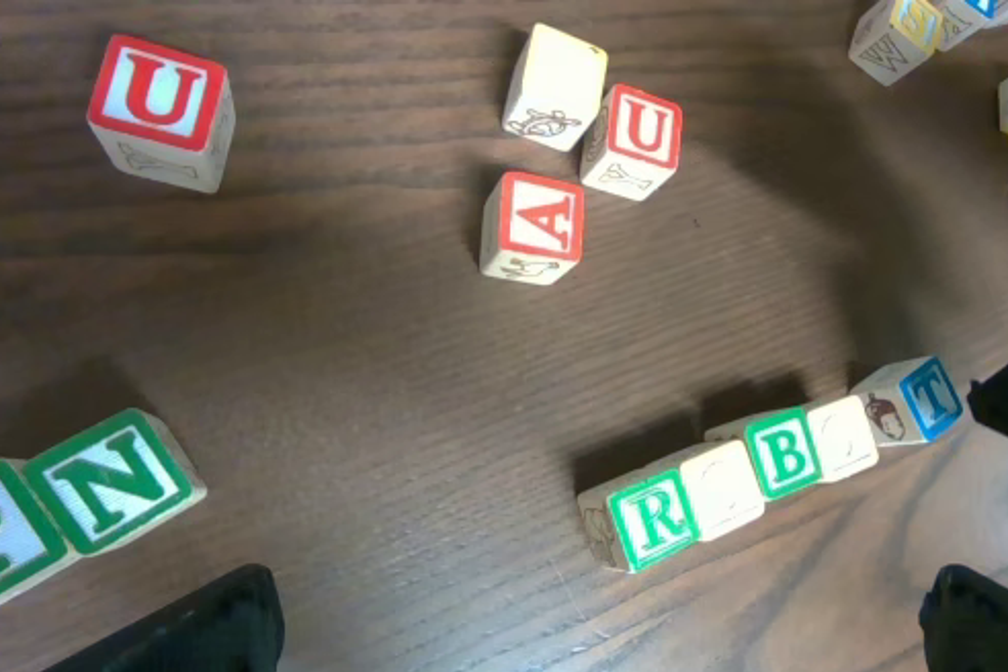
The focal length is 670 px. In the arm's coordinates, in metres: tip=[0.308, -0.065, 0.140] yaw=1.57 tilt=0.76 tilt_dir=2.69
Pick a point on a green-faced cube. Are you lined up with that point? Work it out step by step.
Green-faced cube: pixel (111, 482)
Where the gripper would land if lowered straight down: (426, 550)
Gap right in the image ≈ -0.087 m
Gap up in the image ≈ 0.020 m
Image right, in the arm's axes = (cos(yaw), sin(yaw)) = (cos(1.57), sin(1.57)) = (0.001, 1.000)
Image up, in the arm's axes = (-sin(yaw), cos(yaw)) = (-1.000, 0.001)
Move = gap right · image right + gap up · image up = -0.087 · (0.001, 1.000) + 0.020 · (-1.000, 0.001) = (-0.020, -0.087) m
Goal = tip + move = (0.308, -0.065) + (-0.020, -0.087) = (0.288, -0.152) m
Distance to move = √((-0.020)² + (-0.087)²) = 0.089 m
Lined up (within 0.02 m)? 0.089 ≥ 0.02, so no
